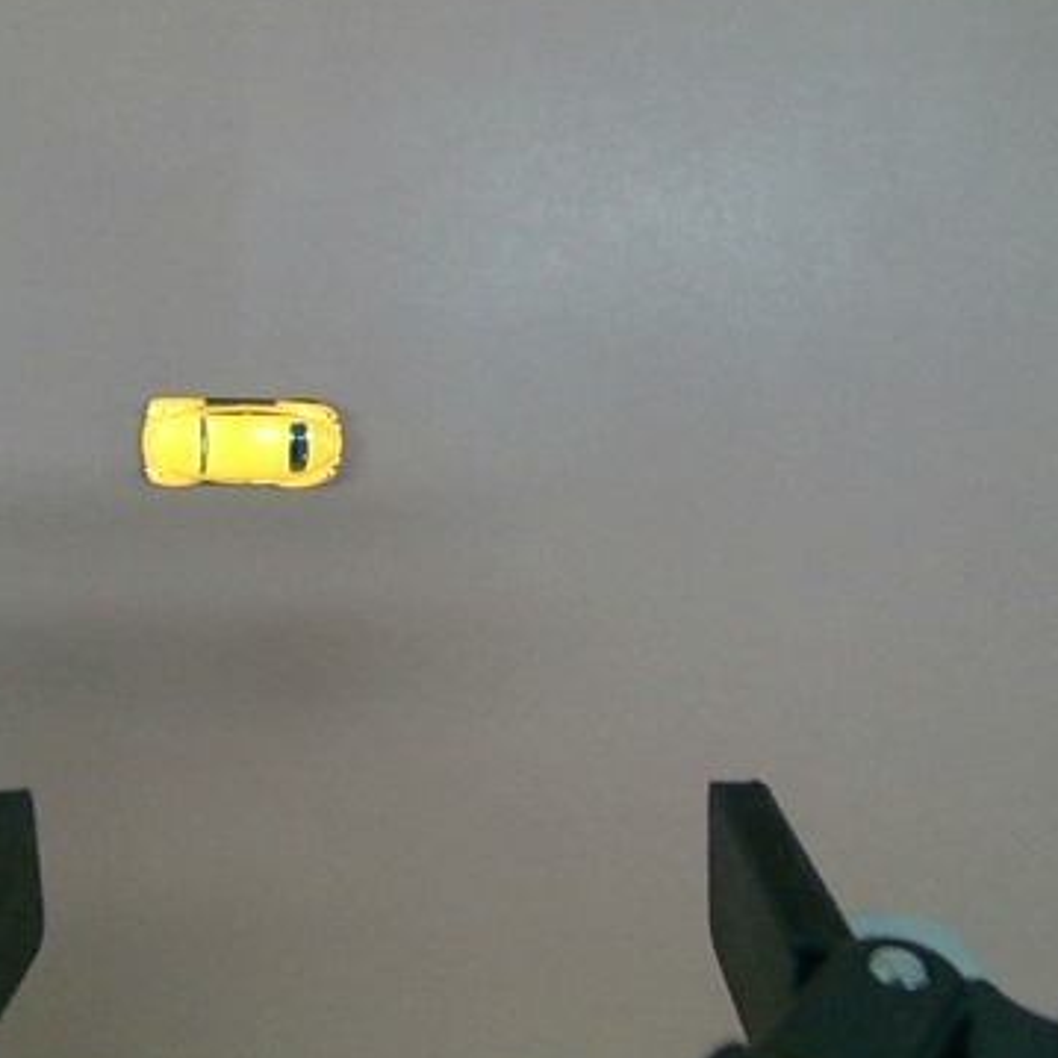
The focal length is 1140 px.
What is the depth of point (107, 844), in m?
0.626
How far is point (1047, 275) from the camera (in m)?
0.608
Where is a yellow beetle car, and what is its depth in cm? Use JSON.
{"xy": [198, 440], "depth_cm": 58.5}
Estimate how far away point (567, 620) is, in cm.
61.9
